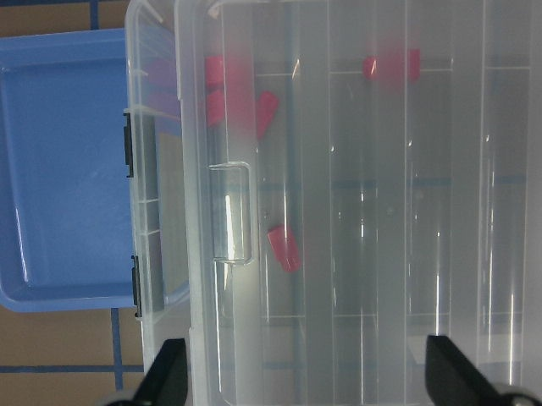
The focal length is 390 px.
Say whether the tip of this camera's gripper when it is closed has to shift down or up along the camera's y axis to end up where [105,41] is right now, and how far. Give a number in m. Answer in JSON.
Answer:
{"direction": "up", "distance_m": 0.246}

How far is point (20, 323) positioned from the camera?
51.4 centimetres

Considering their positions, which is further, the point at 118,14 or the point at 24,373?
the point at 24,373

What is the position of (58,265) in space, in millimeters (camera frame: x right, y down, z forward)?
(-275, 78, 503)

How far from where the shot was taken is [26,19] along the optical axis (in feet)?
1.564

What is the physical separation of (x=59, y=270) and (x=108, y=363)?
13.8 centimetres

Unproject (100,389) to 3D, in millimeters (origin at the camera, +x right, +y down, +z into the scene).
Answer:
(-230, 246, 521)

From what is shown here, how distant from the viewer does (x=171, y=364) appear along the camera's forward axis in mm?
126

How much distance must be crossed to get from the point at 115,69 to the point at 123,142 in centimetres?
8.8

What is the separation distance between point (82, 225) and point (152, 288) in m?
0.219

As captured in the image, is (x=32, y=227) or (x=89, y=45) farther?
(x=32, y=227)

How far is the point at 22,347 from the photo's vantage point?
517 millimetres

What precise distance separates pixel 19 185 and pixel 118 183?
12.8 cm

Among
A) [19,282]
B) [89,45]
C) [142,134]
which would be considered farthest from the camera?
[19,282]

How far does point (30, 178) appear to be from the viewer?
0.494 metres

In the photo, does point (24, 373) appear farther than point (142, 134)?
Yes

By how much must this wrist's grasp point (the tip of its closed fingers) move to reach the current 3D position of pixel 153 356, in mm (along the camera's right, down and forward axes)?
(-114, 72, 174)

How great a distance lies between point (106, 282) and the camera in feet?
1.654

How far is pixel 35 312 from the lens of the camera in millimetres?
485

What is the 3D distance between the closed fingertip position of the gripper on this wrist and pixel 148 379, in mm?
66

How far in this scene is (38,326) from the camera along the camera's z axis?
20.21 inches

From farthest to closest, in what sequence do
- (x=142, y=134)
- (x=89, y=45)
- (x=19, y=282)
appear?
1. (x=19, y=282)
2. (x=89, y=45)
3. (x=142, y=134)

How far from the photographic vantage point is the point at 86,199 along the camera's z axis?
0.494 metres

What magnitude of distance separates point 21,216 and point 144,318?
0.280 meters

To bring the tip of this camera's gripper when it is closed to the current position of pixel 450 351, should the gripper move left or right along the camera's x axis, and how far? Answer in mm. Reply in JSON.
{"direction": "right", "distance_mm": 46}

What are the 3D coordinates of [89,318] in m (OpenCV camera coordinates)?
(-0.239, 0.148, 0.510)
